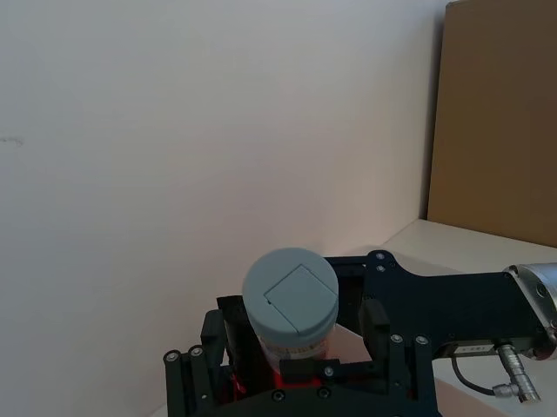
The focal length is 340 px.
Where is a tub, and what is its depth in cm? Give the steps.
Pixel: (289, 300)
Edges: (244, 303), (338, 303)
Size in pixels = 338 - 244 = 94 px
Real size ≈ 4.6 cm
Distance from the camera = focal length · real size / size in pixels = 340 · 4.6 / 94 = 16.6 cm
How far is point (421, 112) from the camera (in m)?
0.823
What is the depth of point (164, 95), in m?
0.361
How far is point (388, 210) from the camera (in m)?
0.794
